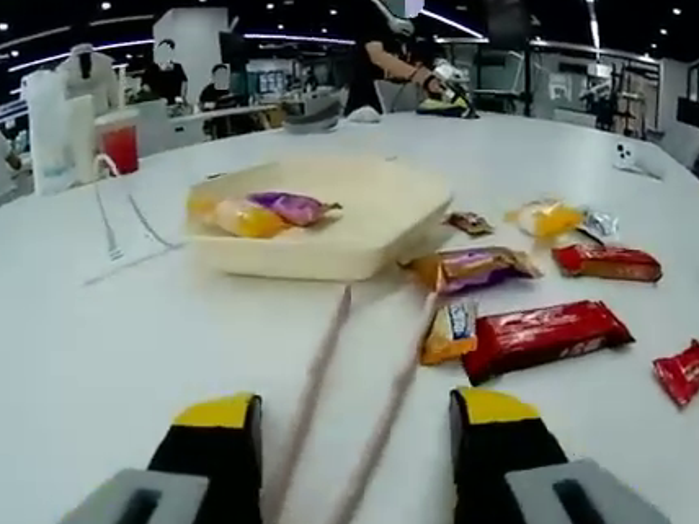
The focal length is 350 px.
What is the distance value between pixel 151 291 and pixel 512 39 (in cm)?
214.6

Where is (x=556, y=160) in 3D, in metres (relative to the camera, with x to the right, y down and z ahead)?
(0.381, -0.178, 0.532)

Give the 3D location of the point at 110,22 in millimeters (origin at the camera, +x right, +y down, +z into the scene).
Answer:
(-3885, -3732, 3489)

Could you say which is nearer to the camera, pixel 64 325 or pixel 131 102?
pixel 64 325

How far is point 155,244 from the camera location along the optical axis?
0.865 ft

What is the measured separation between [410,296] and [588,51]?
629.7 centimetres

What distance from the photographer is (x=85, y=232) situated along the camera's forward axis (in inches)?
11.66

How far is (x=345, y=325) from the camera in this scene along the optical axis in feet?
0.564

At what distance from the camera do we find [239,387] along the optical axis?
5.28 inches

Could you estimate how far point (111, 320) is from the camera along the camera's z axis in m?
0.169

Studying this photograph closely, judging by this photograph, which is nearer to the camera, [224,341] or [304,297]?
[224,341]

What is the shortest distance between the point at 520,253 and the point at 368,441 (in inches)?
6.12

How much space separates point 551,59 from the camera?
426.6 centimetres

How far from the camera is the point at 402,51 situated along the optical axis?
1.401 metres

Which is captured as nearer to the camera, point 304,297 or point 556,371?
point 556,371

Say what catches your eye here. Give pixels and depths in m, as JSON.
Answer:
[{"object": "purple-and-orange snack packet", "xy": [476, 268], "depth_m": 0.182}, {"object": "container", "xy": [379, 213], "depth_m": 0.279}]

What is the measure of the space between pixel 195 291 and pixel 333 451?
5.41 inches

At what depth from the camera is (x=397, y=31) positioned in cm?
134.0
